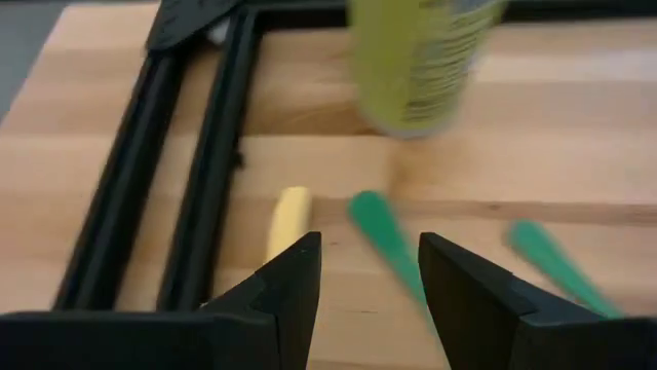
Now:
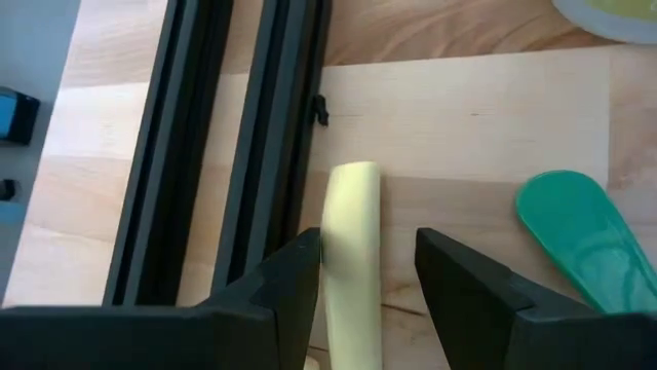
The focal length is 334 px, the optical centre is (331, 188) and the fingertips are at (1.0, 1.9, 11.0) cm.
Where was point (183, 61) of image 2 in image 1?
[147, 122]
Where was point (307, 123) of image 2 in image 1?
[231, 168]
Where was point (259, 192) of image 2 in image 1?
[202, 207]
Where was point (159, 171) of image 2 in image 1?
[121, 194]
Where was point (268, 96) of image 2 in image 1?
[210, 148]
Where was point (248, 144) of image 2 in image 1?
[196, 177]
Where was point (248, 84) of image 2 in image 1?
[199, 137]
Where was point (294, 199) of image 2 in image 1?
[222, 214]
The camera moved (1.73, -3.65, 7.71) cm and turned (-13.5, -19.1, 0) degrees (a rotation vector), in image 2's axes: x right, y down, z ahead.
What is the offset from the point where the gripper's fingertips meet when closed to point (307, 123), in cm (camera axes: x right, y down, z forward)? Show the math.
Same point in image 1: (231, 168)
Lens distortion: small
Without the rotation = (231, 168) rotated by (13.5, 19.1, 0) degrees = (344, 88)
Parallax in x = 344 - 307 = 37 px
Pixels from centre = 344 - 331 = 13 px
Depth = (focal length * move right - pixels from centre * move ahead) / parallax = (334 * 1.73 - 13 * 7.71) / 37 = (577.82 - 100.23) / 37 = 477.59 / 37 = 12.9 cm
Right of the camera = (x - centre x) * depth / focal length = (307 - 331) * 12.9 / 334 = -0.9 cm
Down from the camera = (y - centre y) * depth / focal length = (123 - 188) * 12.9 / 334 = -2.5 cm
From the fingertips = (right, down, depth) - fingertips = (-0.9, -2.5, 12.9) - (1.0, 1.9, 11.0) = (-1.9, -4.4, 1.9) cm
Is that point where the fingertips would close? no
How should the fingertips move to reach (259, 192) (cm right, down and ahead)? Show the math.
Same point in image 1: (202, 207)
Lens distortion: small
Without the rotation = (202, 207) rotated by (13.5, 19.1, 0) degrees = (319, 128)
Parallax in y = 128 - 192 = -64 px
Pixels from centre = 128 - 188 = -60 px
Depth = (focal length * move down - pixels from centre * move ahead) / parallax = (334 * (-3.65) - (-60) * 7.71) / (-64) = (-1219.1 - (-462.6)) / (-64) = -756.5 / (-64) = 11.8 cm
Right of the camera = (x - centre x) * depth / focal length = (259 - 331) * 11.8 / 334 = -2.5 cm
Down from the camera = (y - centre y) * depth / focal length = (192 - 188) * 11.8 / 334 = 0.1 cm
From the fingertips = (right, down, depth) - fingertips = (-2.5, 0.1, 11.8) - (1.0, 1.9, 11.0) = (-3.5, -1.8, 0.8) cm
Is that point where the fingertips would close? maybe
